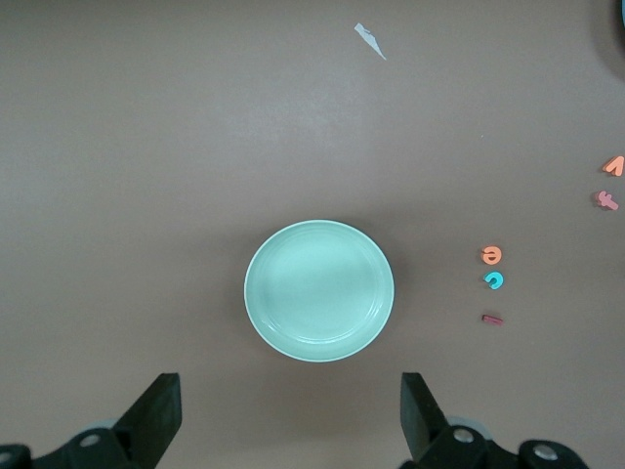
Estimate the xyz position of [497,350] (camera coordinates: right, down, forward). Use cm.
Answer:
(26.4, 16.2, 54.6)

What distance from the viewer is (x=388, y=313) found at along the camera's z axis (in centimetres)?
50.4

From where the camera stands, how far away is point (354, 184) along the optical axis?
0.50 metres

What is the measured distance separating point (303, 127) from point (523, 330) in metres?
0.42

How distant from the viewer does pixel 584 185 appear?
1.640ft

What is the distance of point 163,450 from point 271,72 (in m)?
0.44

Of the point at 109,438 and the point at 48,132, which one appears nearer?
the point at 109,438

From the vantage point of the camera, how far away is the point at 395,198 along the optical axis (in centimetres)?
50.2

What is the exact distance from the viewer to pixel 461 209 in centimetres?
50.6

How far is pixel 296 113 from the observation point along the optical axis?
0.48m

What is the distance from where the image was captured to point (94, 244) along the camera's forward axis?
1.672 ft

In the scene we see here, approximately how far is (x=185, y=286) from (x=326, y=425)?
0.30 meters

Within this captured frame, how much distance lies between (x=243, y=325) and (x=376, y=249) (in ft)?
0.71

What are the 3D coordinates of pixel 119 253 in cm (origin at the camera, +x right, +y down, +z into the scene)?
(-26.7, 2.0, 51.2)

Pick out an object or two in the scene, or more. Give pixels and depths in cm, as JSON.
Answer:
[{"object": "green plate", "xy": [318, 290], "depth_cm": 52.1}]

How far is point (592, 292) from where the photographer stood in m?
0.53

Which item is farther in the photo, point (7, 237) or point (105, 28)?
point (7, 237)

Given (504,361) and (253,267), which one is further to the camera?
(504,361)
